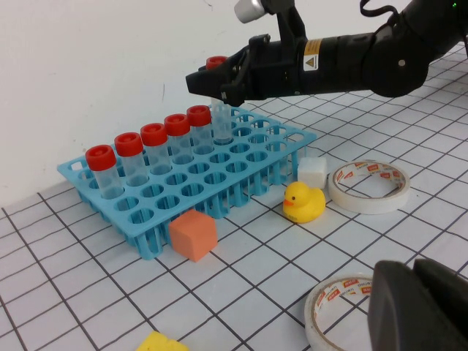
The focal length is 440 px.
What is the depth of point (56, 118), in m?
0.585
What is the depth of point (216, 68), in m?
0.475
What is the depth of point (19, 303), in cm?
42.5
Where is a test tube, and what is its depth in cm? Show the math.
Pixel: (199, 115)
Opposite edges: (197, 106), (206, 153)
Size in the image = sqrt((206 - 197)^2 + (153 - 106)^2) = 48 px
Actual size: about 5.9 cm
Distance from the camera = focal length * actual size / size in the image = 440 * 5.9 / 48 = 54.1 cm
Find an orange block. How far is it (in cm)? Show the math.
Pixel: (194, 238)
Opposite edges: (173, 249), (214, 221)
Size in the image = sqrt((214 - 173)^2 + (249 - 221)^2) = 50 px
Actual size: about 5.3 cm
Distance from the camera = focal length * actual size / size in the image = 440 * 5.3 / 50 = 46.6 cm
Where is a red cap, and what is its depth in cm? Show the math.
Pixel: (99, 156)
Opposite edges: (87, 162), (114, 153)
Size in the image = sqrt((114 - 87)^2 + (162 - 153)^2) = 28 px
Actual size: about 2.8 cm
Distance from the camera = focal length * actual size / size in the image = 440 * 2.8 / 28 = 44.0 cm
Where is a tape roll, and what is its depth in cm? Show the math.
Pixel: (356, 204)
Opposite edges: (328, 187), (409, 187)
Size in the image = 409 - 328 = 81 px
Actual size: about 8.8 cm
Distance from the camera = focal length * actual size / size in the image = 440 * 8.8 / 81 = 47.8 cm
